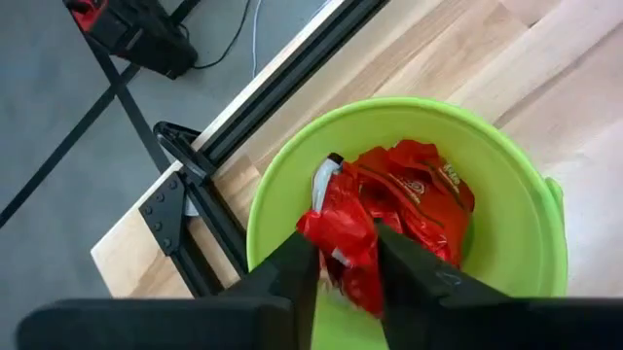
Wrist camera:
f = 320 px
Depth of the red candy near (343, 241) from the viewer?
Approximately 9.2 centimetres.
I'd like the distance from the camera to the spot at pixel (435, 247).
Approximately 16.8 centimetres.
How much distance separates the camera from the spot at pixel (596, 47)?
Approximately 21.9 centimetres.
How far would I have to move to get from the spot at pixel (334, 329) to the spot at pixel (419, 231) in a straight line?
Approximately 7.8 centimetres.
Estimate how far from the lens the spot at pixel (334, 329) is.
Approximately 19.0 centimetres.
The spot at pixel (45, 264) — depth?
Approximately 165.2 centimetres.
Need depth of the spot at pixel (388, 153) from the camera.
Approximately 19.1 centimetres.
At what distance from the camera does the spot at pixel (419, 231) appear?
Approximately 17.4 centimetres.
